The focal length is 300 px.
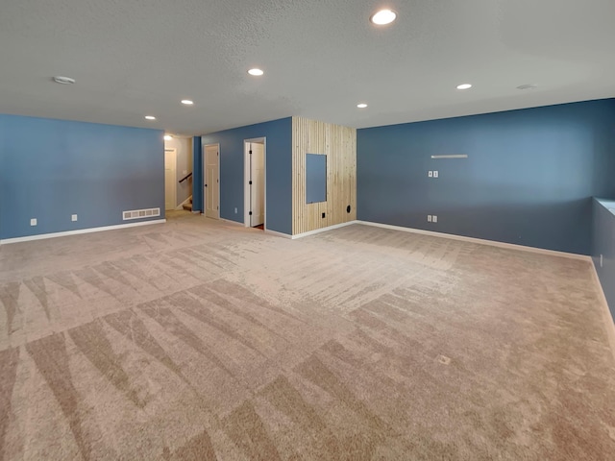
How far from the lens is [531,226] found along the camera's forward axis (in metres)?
5.09

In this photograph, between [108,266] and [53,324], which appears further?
[108,266]

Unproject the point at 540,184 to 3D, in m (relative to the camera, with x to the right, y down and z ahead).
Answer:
(3.90, -0.76, 4.96)

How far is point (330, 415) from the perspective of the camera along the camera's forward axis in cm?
160

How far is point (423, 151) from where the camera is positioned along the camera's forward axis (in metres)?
6.30

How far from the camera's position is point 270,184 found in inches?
250

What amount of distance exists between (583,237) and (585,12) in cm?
388

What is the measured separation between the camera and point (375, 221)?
24.0 ft

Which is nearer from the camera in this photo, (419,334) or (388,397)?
(388,397)

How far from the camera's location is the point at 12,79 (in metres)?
3.44

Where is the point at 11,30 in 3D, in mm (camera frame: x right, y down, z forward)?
(-2289, -1547, 2291)

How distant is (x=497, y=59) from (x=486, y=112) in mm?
2849

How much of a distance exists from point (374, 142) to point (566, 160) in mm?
3611

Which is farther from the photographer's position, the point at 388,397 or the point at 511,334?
the point at 511,334

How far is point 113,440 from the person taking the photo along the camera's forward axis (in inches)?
56.6

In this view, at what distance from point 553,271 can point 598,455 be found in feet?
11.1

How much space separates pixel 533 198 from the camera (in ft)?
16.5

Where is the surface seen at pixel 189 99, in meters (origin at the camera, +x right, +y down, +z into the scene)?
(-1.75, -1.95, 4.41)

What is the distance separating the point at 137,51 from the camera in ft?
8.89

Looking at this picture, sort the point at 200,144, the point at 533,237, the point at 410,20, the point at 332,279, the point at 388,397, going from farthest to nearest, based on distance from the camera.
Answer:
the point at 200,144
the point at 533,237
the point at 332,279
the point at 410,20
the point at 388,397

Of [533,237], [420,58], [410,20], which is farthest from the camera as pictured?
[533,237]

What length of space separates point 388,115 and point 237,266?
3.99 meters

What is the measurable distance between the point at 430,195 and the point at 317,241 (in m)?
2.66
